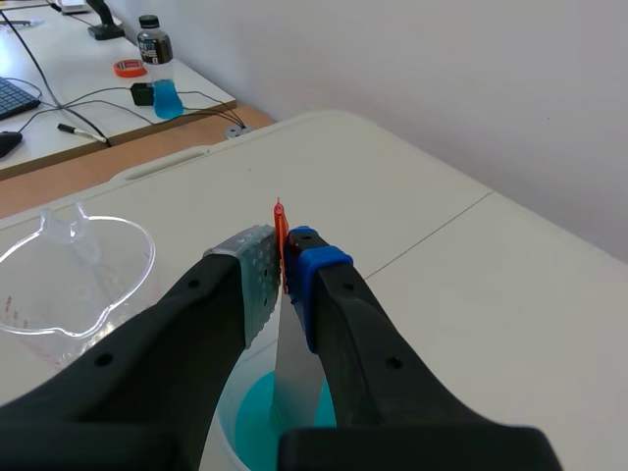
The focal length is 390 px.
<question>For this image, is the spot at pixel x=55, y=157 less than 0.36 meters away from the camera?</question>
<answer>nope</answer>
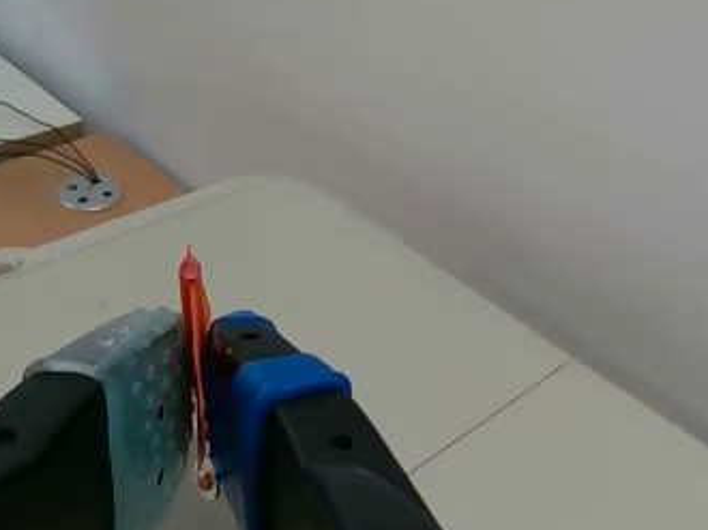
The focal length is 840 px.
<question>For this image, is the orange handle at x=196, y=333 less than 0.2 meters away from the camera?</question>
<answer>yep</answer>
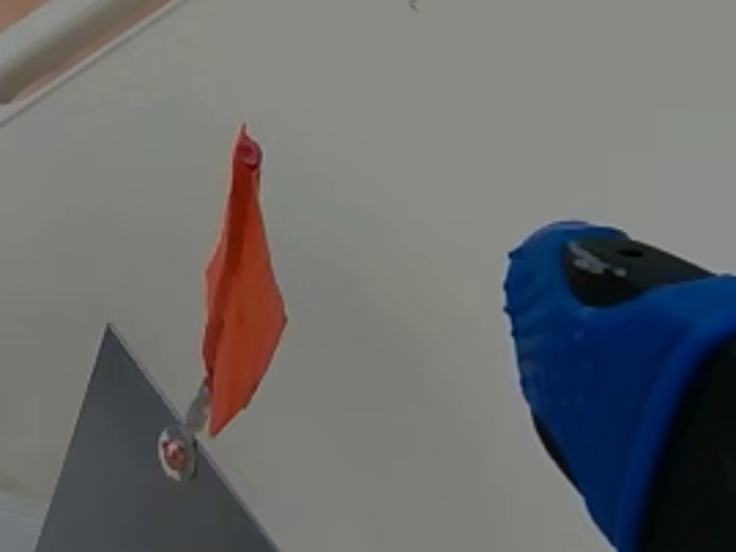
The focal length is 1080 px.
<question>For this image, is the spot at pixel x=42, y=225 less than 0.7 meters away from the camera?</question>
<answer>yep</answer>
